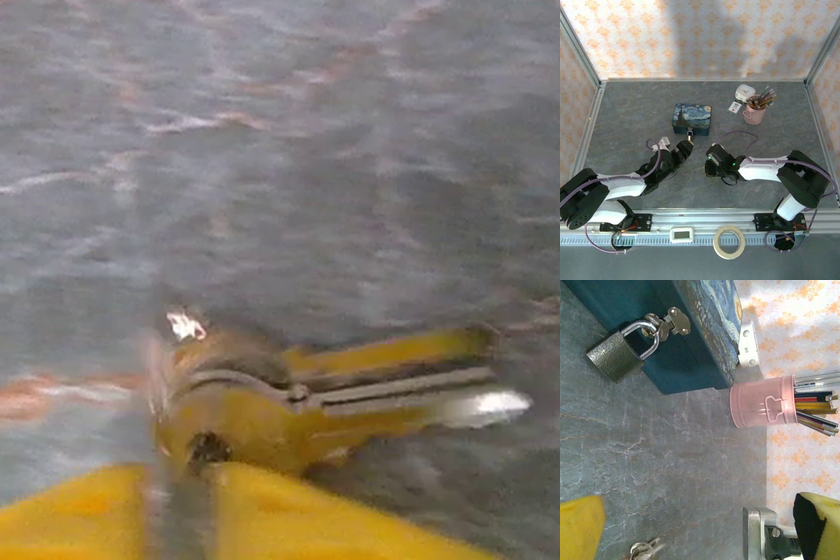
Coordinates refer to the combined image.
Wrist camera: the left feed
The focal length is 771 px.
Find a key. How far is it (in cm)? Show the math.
Location: (333, 395)
Endpoints: (154, 389), (527, 409)
Span in the image = √((527 − 154)² + (409 − 389)²) = 374 px
True span ≈ 4.4 cm
Distance = focal length × true span ÷ span in the image = 771 × 4.4 ÷ 374 = 9.1 cm
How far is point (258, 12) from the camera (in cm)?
9.4
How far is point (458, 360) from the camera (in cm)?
8.5
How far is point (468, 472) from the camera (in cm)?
8.4
